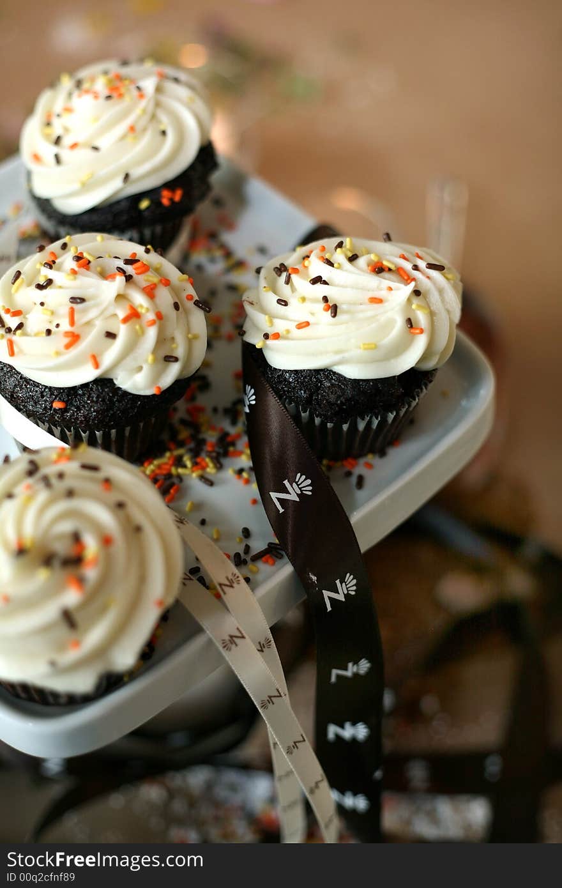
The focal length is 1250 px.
> So how far away from us is the ribbon with printed logo at pixel [327, 602] in this picture, in inches?
15.9 in
> Need depth of the dark cupcake liner at pixel [129, 232] from the camera. (in inches)
18.5 in
> What's the z-distance of the pleated paper liner at pixel [111, 437] from the camera, in inches?
16.6 in
> camera to the cupcake at pixel [352, 336] longer than camera to the point at [448, 502]? True or false?
false
> From where the camera is, is the point at [420, 448] the more distant one compared to the point at [215, 749]? True or false?
false
> What's the camera depth reading for the point at [483, 705], in inches?
22.2 in
